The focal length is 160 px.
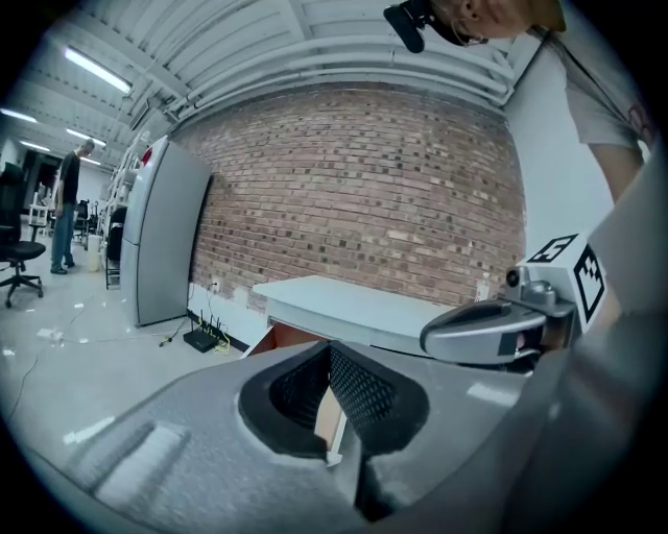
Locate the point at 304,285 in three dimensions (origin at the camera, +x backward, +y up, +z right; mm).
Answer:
(-617, -87, -99)

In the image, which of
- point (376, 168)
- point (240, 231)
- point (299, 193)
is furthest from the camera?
point (240, 231)

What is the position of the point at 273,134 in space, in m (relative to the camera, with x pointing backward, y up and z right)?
(-1.111, 1.137, -0.482)

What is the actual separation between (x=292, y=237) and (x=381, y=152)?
845mm

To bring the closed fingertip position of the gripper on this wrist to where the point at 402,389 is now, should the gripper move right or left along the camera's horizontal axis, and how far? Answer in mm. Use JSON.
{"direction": "right", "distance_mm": 19}

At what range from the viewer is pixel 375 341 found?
1.323 ft

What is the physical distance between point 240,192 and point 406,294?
147.1 cm

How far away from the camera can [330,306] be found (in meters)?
0.406

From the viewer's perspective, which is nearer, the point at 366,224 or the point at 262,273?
the point at 366,224

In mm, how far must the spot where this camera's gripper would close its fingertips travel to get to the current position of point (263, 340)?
424

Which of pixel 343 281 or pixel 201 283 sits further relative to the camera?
pixel 201 283

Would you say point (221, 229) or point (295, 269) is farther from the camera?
point (221, 229)

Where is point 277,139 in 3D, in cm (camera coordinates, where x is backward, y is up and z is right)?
(-110.1, 105.9, -44.1)

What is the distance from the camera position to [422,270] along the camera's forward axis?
860 mm

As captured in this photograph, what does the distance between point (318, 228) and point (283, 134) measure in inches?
36.95

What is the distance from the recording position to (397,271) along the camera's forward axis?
894mm

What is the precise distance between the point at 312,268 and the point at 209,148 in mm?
1896

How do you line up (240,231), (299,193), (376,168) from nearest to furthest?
(376,168), (299,193), (240,231)

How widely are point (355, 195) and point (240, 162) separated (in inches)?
43.84

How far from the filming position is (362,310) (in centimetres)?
42.2

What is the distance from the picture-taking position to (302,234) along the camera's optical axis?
40.52 inches

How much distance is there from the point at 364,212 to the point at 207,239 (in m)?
1.390

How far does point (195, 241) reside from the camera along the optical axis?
1286 mm

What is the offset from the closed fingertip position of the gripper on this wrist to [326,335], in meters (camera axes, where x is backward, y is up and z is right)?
(-0.312, -0.150, -0.016)

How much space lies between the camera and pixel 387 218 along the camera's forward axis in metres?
0.909

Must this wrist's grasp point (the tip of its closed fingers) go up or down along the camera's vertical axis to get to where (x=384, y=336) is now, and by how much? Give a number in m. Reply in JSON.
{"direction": "down", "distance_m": 0.149}

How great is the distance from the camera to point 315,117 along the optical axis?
3.379ft
